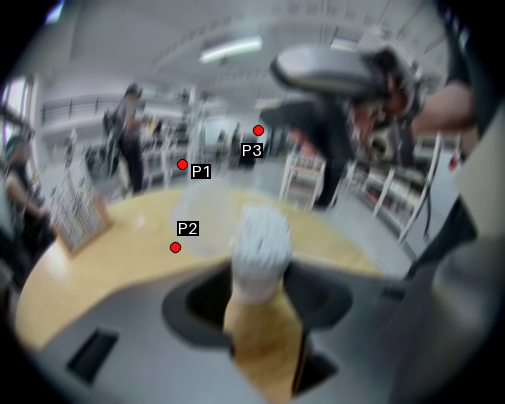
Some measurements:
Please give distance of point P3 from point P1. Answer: 3.35 metres
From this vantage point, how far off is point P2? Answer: 0.14 metres
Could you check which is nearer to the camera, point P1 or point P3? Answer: point P1
